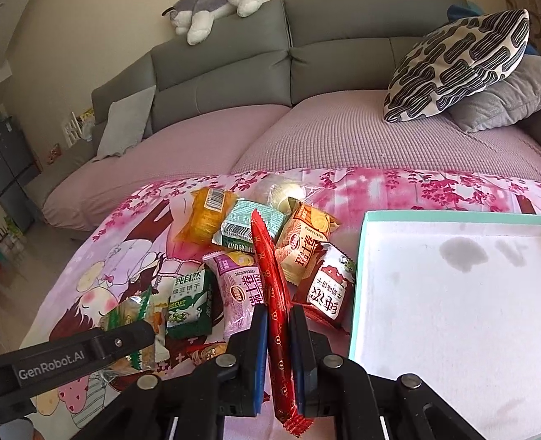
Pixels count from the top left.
Q: Is the patterned pillow located at [457, 63] nearer to the point the photo was taken from than the open teal-rimmed box located at [357, 283]?
A: no
Q: nearer the camera? the flat red packet located at [277, 317] or the orange packet located at [209, 217]
A: the flat red packet
Q: Depth reading at the wide pink-cushioned sofa seat located at [333, 134]?
A: 48.9 cm
Q: distance camera the spot at pixel [95, 104]
A: 146.6 cm
